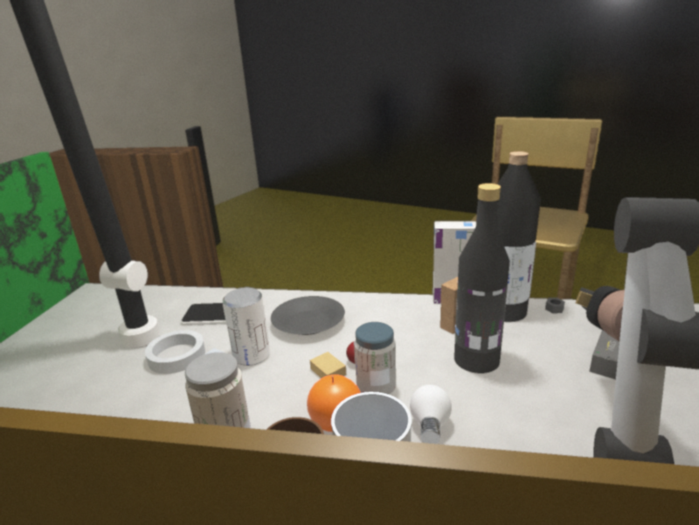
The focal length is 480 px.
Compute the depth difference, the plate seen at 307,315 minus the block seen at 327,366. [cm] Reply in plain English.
Along the optical axis, the plate seen at 307,315 is offset behind the block seen at 327,366 by 18.0 centimeters.
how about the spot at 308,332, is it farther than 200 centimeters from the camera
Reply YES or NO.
NO
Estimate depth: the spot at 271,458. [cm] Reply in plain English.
The spot at 271,458 appears at a camera distance of 33.2 centimeters.
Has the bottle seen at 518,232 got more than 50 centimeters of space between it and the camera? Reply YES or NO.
YES
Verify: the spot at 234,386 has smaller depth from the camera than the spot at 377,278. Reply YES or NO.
YES
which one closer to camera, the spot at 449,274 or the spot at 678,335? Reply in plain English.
Between the spot at 449,274 and the spot at 678,335, the one closer to the camera is the spot at 678,335.
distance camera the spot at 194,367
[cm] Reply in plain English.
In camera coordinates, the spot at 194,367 has a depth of 59.2 centimeters.
